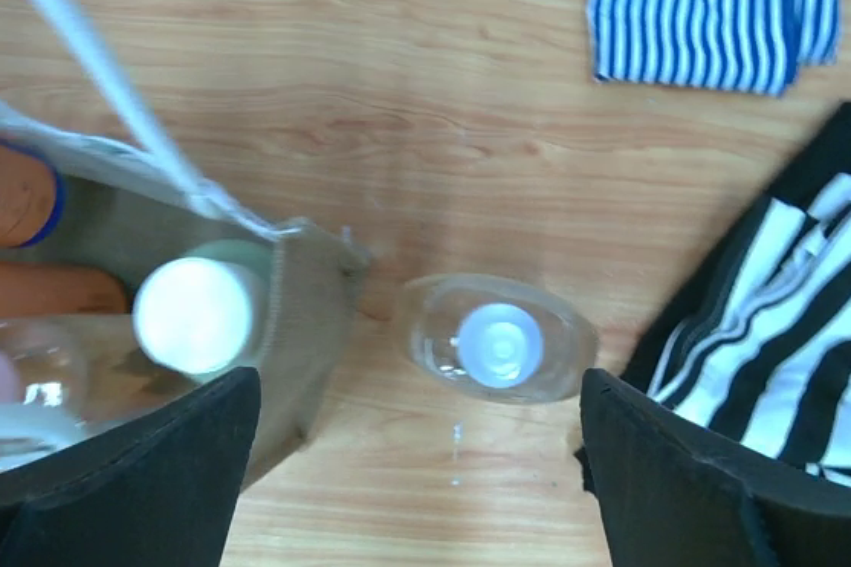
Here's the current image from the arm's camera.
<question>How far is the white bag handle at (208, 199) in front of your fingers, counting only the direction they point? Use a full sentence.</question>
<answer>The white bag handle at (208, 199) lies ahead of the gripper tips, along the gripper axis, by 11.2 cm.</answer>
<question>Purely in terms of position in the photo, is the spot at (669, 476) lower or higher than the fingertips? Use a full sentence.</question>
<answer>The spot at (669, 476) is lower in the photo.</answer>
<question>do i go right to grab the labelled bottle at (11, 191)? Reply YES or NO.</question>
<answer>NO</answer>
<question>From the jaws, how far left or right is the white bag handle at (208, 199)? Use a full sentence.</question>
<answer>For the fingers to line up with the white bag handle at (208, 199), the hand should shift 9.1 cm to the left.</answer>
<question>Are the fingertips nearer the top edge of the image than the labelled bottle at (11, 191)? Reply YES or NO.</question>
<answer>NO.</answer>
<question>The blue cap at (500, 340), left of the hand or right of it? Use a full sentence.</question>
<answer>In this image, the blue cap at (500, 340) sits on the gripper's right.</answer>
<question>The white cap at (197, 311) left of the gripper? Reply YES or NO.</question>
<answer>YES</answer>
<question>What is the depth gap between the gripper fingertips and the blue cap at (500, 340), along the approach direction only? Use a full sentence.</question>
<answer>The approach depth from the fingertips to the blue cap at (500, 340) is about 4.2 cm.</answer>
